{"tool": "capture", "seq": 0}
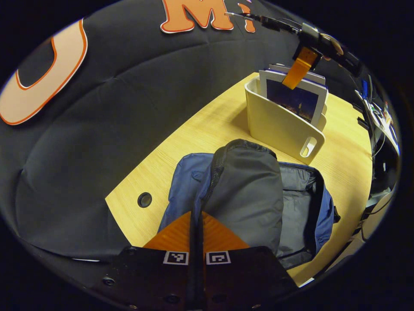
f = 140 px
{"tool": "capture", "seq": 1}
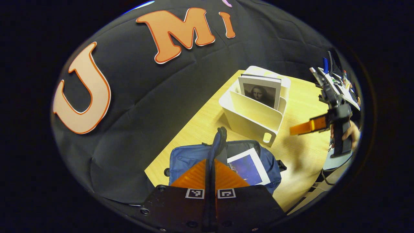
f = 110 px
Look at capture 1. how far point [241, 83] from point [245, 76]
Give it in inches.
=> roughly 1.4 inches
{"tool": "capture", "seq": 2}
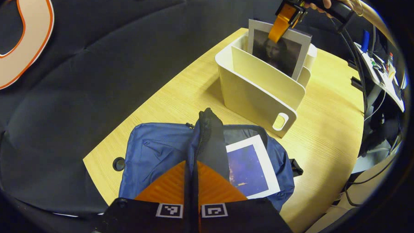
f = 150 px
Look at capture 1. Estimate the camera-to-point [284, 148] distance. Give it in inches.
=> Its depth is about 12.7 inches.
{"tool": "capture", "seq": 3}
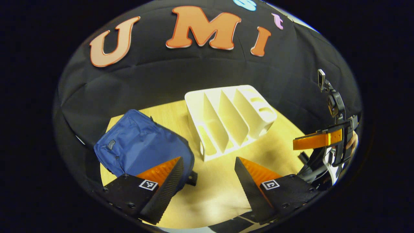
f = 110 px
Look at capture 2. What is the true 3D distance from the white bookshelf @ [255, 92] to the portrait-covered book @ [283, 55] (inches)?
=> Somewhere around 5.4 inches.
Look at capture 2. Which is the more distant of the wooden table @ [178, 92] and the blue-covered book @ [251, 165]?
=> My answer is the wooden table.
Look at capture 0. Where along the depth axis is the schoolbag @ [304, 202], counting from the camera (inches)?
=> Maybe 10.2 inches.
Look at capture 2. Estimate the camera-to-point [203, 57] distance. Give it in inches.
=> Point [203, 57] sits about 23.2 inches away.
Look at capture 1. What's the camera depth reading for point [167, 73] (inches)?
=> Around 13.7 inches.
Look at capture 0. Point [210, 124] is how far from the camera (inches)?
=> I'd say 19.7 inches.
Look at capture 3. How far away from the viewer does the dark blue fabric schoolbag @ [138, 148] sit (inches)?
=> I'd say 11.5 inches.
